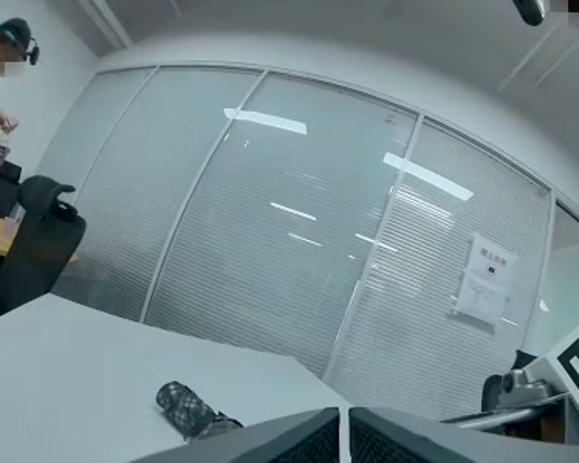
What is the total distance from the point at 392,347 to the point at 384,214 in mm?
683

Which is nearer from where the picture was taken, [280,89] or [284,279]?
[284,279]

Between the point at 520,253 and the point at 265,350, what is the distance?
1564 millimetres

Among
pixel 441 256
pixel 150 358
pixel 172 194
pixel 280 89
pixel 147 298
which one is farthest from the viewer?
pixel 280 89

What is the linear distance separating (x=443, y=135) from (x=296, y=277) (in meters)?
1.241

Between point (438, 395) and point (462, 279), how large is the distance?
25.11 inches

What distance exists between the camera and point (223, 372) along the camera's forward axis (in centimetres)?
59.8

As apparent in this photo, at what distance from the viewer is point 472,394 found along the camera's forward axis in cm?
78.2

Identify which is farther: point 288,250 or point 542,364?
point 288,250

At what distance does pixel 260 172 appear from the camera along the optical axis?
133.1cm

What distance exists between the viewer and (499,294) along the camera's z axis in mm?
921

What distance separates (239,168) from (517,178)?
1724mm

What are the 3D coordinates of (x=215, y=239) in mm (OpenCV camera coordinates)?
(-385, 32, 1255)

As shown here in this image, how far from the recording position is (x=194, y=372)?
1.762 ft

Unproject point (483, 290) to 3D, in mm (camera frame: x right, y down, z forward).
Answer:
(1021, 260, 945)

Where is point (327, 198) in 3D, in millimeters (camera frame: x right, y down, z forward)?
(192, -172, 1229)

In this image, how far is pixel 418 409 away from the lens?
81.7 centimetres

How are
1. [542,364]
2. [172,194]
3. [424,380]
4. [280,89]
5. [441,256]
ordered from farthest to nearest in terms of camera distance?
[280,89]
[172,194]
[441,256]
[424,380]
[542,364]

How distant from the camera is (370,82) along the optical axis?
1.439m

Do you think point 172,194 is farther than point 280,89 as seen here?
No

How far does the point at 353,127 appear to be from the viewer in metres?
1.346

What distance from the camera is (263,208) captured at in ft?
4.148

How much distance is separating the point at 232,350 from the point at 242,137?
3.832 feet
